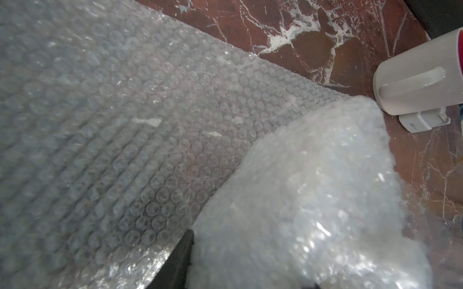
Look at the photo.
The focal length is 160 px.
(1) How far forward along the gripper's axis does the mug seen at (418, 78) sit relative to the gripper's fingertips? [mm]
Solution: 136 millimeters.
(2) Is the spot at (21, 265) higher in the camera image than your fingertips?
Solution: No.
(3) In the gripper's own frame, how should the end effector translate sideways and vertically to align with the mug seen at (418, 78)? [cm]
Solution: Right: 21.8 centimeters; up: 6.6 centimeters.
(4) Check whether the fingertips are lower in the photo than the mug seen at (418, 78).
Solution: Yes.
